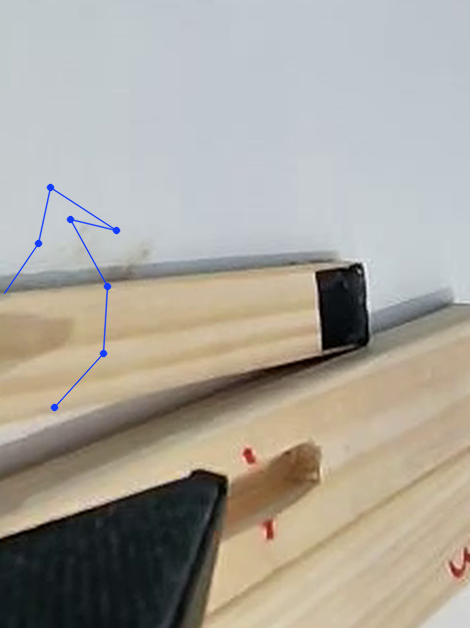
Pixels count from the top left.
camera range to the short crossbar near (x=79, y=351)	0.14 meters.
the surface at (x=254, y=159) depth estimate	0.18 meters.
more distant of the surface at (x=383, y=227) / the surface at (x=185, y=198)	The surface at (x=383, y=227).
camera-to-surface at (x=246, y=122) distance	0.17 meters.
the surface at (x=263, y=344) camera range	0.17 meters.
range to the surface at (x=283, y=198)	0.18 meters.
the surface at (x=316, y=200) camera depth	0.19 meters.
